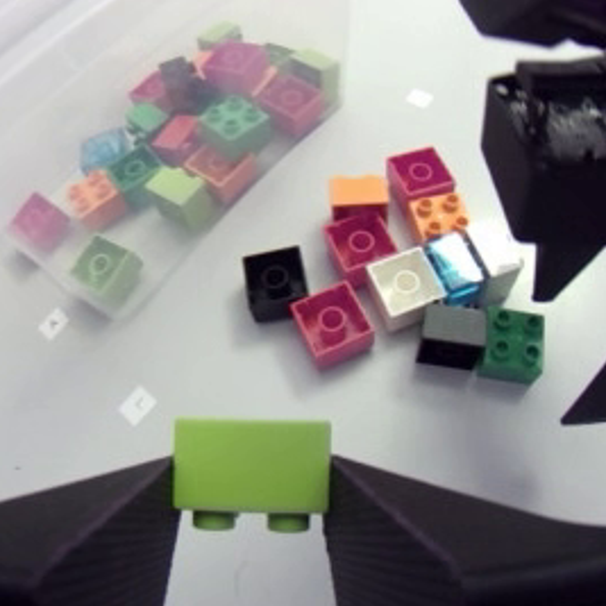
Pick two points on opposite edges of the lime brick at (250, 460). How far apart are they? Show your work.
Actual span ≈ 1.9 cm
Opposite edges: (249, 511), (252, 420)
Span in pixels = √((252 − 249)² + (511 − 420)²) = 91 px
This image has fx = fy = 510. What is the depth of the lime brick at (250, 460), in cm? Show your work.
Depth = focal length × actual span / span in pixels = 510 × 1.9 / 91 = 10.6 cm
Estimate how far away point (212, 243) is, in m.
0.31
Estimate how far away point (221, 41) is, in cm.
20.8
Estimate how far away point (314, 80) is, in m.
0.29
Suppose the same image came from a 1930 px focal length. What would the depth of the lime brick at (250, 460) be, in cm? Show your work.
Depth = focal length × actual span / span in pixels = 1930 × 1.9 / 91 = 40.3 cm
